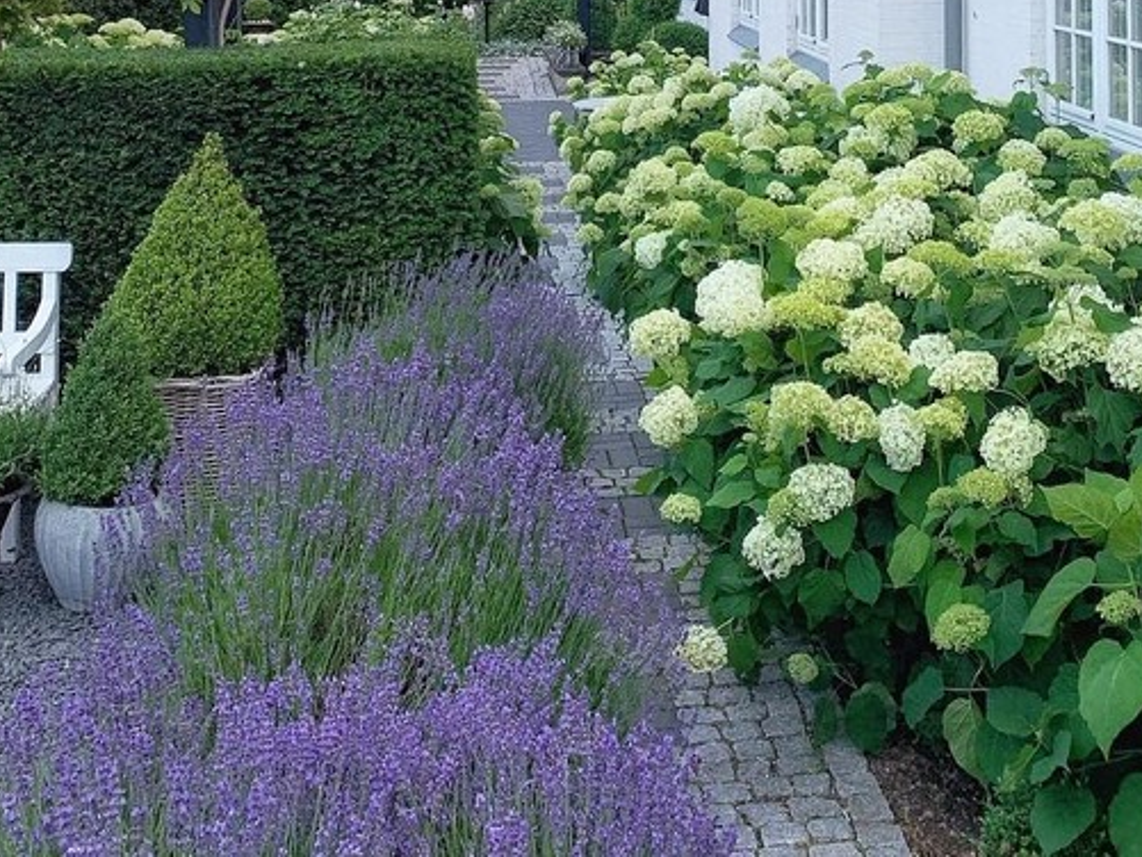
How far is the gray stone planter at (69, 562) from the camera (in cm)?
588.3
